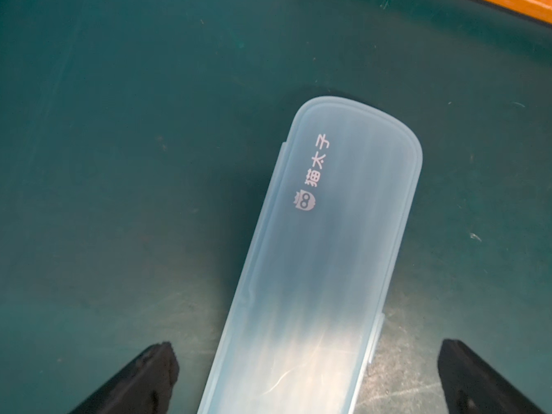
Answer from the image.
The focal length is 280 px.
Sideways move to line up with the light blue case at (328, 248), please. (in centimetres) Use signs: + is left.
-1.2
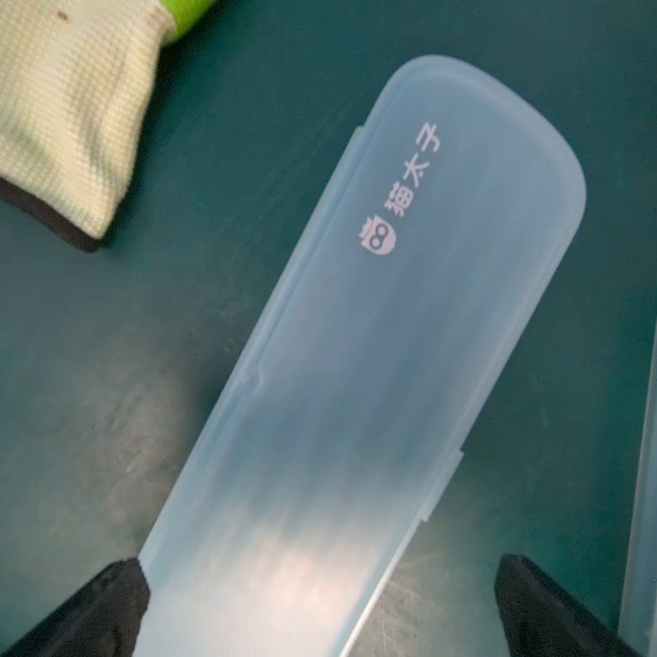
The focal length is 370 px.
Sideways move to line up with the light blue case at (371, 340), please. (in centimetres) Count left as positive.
-1.7
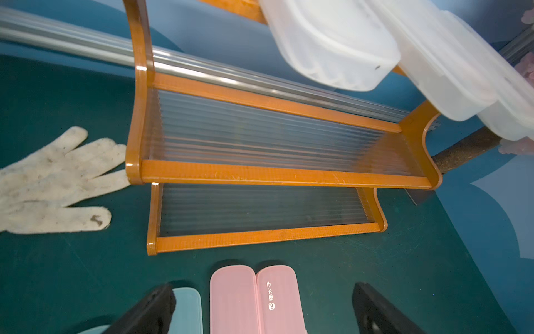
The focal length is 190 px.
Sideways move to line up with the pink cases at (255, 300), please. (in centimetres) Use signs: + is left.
1.2
